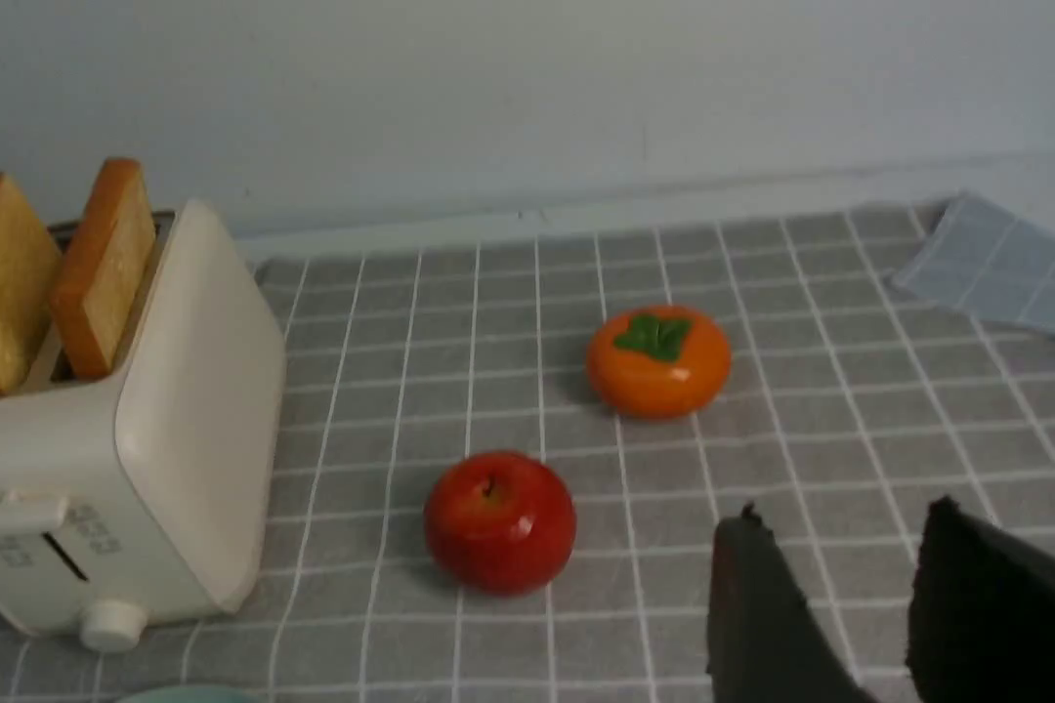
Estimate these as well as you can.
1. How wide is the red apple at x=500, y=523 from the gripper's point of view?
7.8 cm
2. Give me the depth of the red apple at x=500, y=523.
43.6 cm
